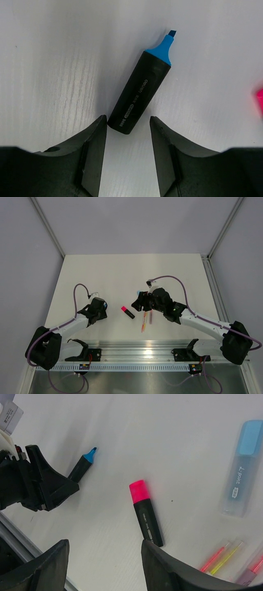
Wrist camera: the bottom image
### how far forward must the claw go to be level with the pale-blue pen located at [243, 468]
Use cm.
11.5 centimeters

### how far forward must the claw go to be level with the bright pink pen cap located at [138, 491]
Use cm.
14.5 centimeters

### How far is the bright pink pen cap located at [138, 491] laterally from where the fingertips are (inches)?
Right: 2.0 inches

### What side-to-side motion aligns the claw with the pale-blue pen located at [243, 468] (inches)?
Right: 6.5 inches

